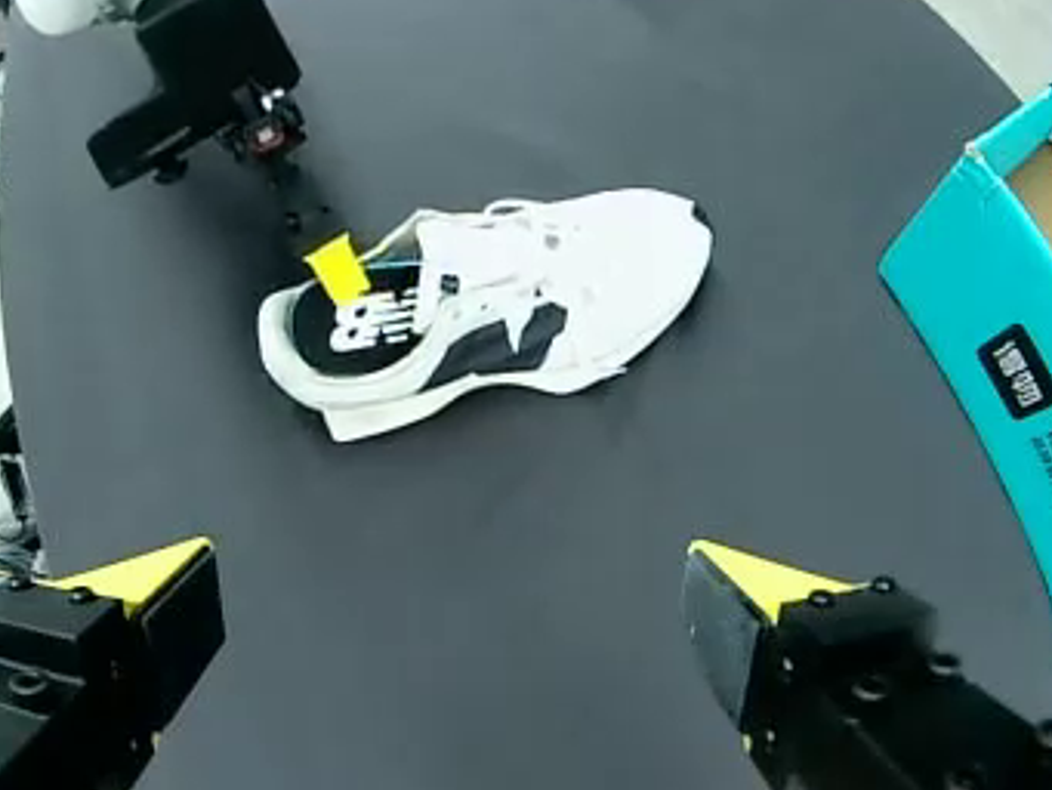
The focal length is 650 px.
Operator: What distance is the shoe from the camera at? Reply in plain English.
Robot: The distance between the lens and the shoe is 0.359 meters.
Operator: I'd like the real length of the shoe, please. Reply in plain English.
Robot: The real-world length of the shoe comes to approximately 0.285 meters.
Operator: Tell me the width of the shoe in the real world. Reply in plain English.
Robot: Measured across, the shoe comes to 0.110 meters.
